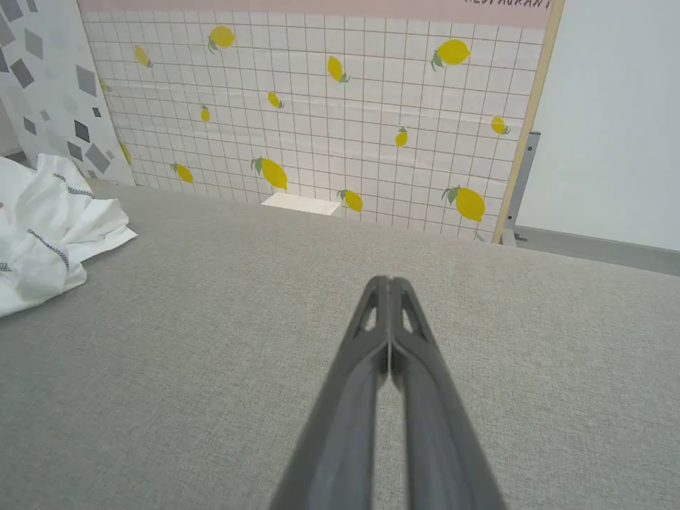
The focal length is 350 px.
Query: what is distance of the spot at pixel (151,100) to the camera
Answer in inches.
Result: ~43.3 inches
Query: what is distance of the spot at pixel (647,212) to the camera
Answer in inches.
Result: ~36.2 inches
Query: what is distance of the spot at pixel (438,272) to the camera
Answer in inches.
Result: ~15.1 inches
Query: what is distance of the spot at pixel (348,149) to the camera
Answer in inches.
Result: ~37.7 inches
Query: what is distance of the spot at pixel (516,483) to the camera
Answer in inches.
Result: ~8.1 inches
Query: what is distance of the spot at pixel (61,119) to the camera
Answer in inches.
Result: ~50.0 inches
